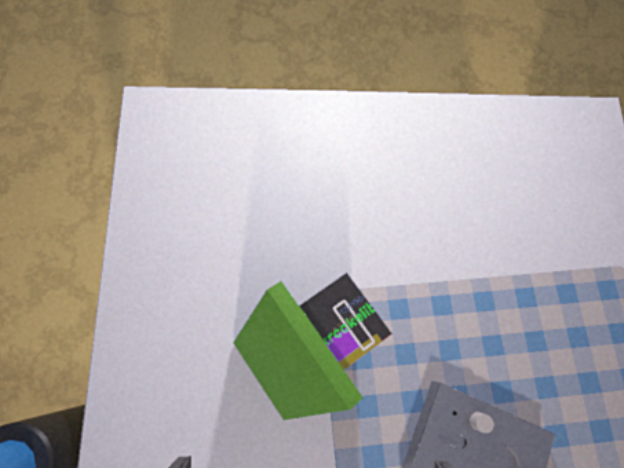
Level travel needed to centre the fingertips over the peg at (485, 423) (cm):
20.3
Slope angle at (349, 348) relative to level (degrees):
0
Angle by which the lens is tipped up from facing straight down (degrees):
18
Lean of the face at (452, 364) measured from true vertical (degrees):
90
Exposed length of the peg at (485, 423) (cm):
1.5
